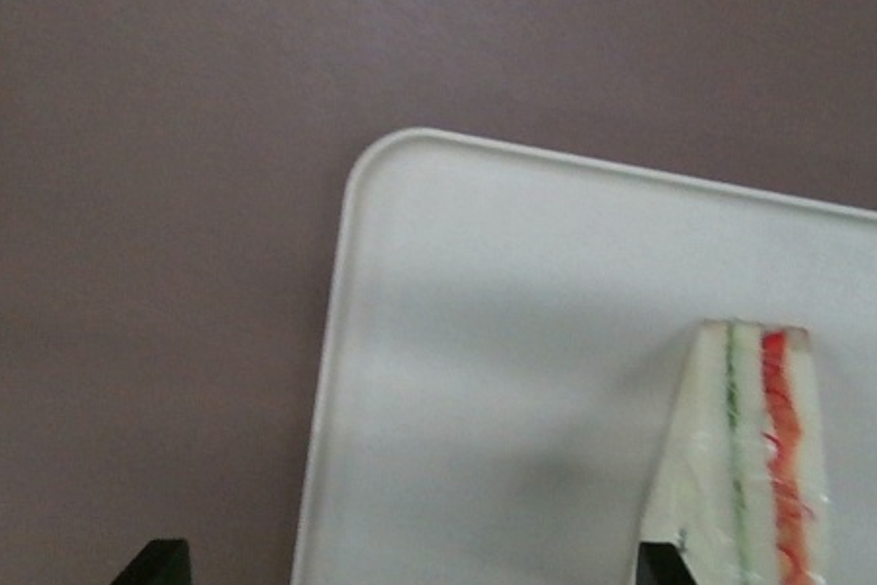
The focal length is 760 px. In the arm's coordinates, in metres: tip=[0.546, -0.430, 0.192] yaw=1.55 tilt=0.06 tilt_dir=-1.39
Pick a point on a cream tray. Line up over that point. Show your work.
Cream tray: at (491, 414)
Going straight down, the gripper lands at: (470, 350)
Offset right in the image: about 0.010 m
Offset up in the image: about -0.031 m
Image right, in the arm's axes = (cos(yaw), sin(yaw)) = (cos(1.55), sin(1.55)) = (0.021, 1.000)
Image up, in the arm's axes = (-sin(yaw), cos(yaw)) = (-1.000, 0.021)
Move = offset right * image right + offset up * image up = 0.010 * (0.021, 1.000) + (-0.031) * (-1.000, 0.021) = (0.031, 0.009) m
Target = tip + move = (0.546, -0.430) + (0.031, 0.009) = (0.577, -0.421) m
Length of the move = sqrt(0.031^2 + 0.009^2) = 0.032 m
Lined up before moving (within 0.02 m)? 0.032 >= 0.02, so no
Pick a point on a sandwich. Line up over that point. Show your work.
Sandwich: at (745, 486)
Going straight down, the gripper lands at: (470, 350)
Offset right in the image: about 0.119 m
Offset up in the image: about -0.052 m
Image right, in the arm's axes = (cos(yaw), sin(yaw)) = (cos(1.55), sin(1.55)) = (0.021, 1.000)
Image up, in the arm's axes = (-sin(yaw), cos(yaw)) = (-1.000, 0.021)
Move = offset right * image right + offset up * image up = 0.119 * (0.021, 1.000) + (-0.052) * (-1.000, 0.021) = (0.054, 0.118) m
Target = tip + move = (0.546, -0.430) + (0.054, 0.118) = (0.600, -0.312) m
Length of the move = sqrt(0.054^2 + 0.118^2) = 0.130 m
Lined up before moving (within 0.02 m)? 0.130 >= 0.02, so no
